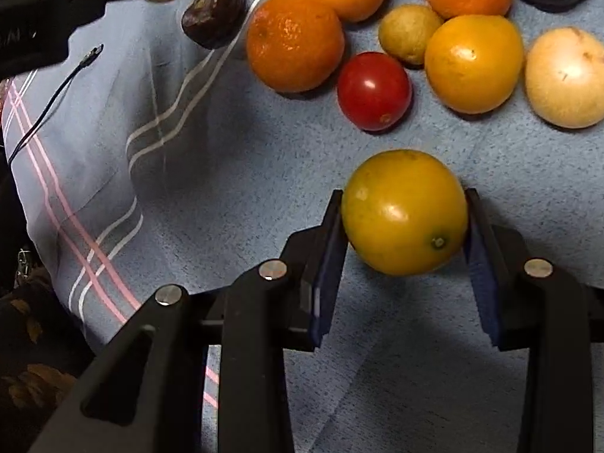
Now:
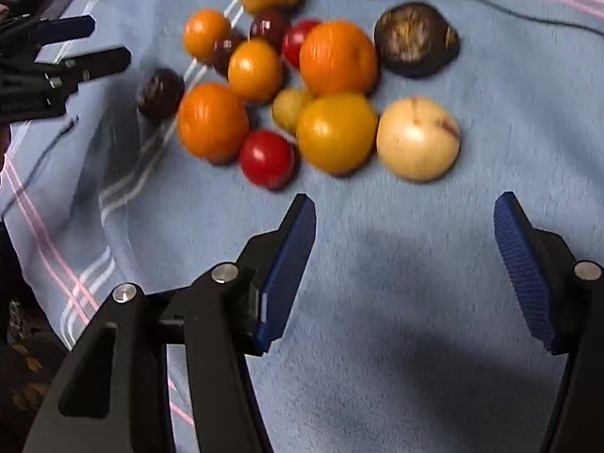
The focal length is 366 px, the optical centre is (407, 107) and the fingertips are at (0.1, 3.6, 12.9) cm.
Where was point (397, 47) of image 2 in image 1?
out of view
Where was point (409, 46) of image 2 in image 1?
out of view
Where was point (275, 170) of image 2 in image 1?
[389, 106]
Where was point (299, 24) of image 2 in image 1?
out of view
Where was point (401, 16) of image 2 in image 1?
out of view
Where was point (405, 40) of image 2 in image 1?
out of view
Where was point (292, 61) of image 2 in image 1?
out of view
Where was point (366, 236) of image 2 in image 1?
[509, 194]
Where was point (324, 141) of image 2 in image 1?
[471, 69]
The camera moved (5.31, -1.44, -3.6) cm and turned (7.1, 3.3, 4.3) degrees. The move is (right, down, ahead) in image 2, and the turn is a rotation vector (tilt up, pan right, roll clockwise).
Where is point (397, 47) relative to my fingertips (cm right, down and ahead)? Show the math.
Match in image 1: out of view, so can't triangulate
Estimated depth ≈ 19.8 cm
Right of the camera = (x − centre x) × depth ÷ focal length = (397 − 407) × 19.8 ÷ 366 = -0.5 cm
Down from the camera = (y − centre y) × depth ÷ focal length = (47 − 107) × 19.8 ÷ 366 = -3.2 cm
Offset = (right, down, depth) − fingertips = (-0.5, -3.2, 19.8) − (0.1, 3.6, 12.9) = (-0.6, -6.8, 6.9) cm
Between the fingers? no
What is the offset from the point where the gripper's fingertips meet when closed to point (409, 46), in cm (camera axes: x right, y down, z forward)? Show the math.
Match in image 1: out of view, so can't triangulate
Estimated depth ≈ 19.6 cm
Right of the camera = (x − centre x) × depth ÷ focal length = (409 − 407) × 19.6 ÷ 366 = 0.1 cm
Down from the camera = (y − centre y) × depth ÷ focal length = (46 − 107) × 19.6 ÷ 366 = -3.3 cm
Offset = (right, down, depth) − fingertips = (0.1, -3.3, 19.6) − (0.1, 3.6, 12.9) = (0.0, -6.9, 6.7) cm
Between the fingers? no
